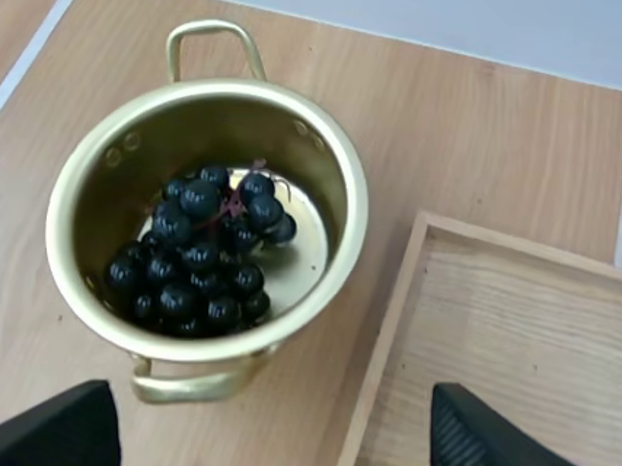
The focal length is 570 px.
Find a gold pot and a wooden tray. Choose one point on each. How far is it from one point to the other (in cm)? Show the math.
Gold pot: pixel (179, 127), depth ~ 33.6 cm
Wooden tray: pixel (587, 350), depth ~ 31.6 cm
Difference in the image plane ~ 26.8 cm
Depth difference = 33.6 - 31.6 = 2.0 cm
Total distance = sqrt(difference in the image plane**2 + depth difference**2) = sqrt(26.8**2 + 2.0**2) = 26.9 cm
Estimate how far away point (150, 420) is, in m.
0.32
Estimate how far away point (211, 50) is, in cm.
42.5
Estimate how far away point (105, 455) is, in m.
0.11
